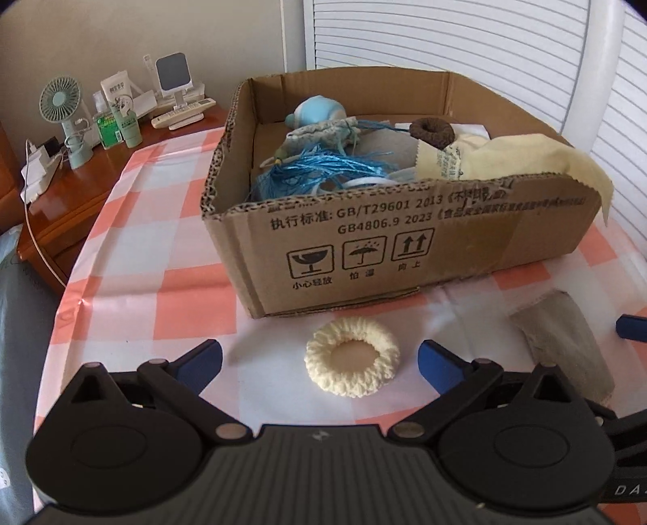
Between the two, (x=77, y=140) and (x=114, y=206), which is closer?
(x=114, y=206)

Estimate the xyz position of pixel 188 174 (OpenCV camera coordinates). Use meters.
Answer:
(-0.131, -0.094, 0.268)

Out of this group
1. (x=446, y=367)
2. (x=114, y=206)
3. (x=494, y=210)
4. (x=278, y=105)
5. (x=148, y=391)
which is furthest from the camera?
(x=278, y=105)

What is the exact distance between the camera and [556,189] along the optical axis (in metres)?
0.122

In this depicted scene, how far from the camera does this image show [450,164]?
0.200m

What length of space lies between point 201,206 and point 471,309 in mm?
154

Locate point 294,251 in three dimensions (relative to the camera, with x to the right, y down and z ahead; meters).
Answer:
(-0.011, -0.008, 0.125)

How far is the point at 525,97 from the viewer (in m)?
0.331

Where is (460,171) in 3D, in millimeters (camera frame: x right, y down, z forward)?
(98, -69, 188)

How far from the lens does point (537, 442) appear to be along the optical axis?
0.043m

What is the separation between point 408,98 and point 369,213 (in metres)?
0.275

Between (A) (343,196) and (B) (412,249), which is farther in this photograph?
(B) (412,249)

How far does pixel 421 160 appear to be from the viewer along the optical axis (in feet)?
0.652

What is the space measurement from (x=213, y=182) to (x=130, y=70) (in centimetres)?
75.7

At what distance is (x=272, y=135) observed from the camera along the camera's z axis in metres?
0.283

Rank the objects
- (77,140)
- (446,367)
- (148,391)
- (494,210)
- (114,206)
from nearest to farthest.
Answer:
(148,391) → (446,367) → (494,210) → (114,206) → (77,140)

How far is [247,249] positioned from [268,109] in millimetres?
241

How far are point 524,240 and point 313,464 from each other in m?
0.170

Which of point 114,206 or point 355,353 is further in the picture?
point 114,206

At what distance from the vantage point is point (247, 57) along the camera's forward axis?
2.252 ft

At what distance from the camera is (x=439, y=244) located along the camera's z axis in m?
0.140

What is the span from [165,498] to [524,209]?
0.178m

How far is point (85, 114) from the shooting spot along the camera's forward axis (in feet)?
1.629
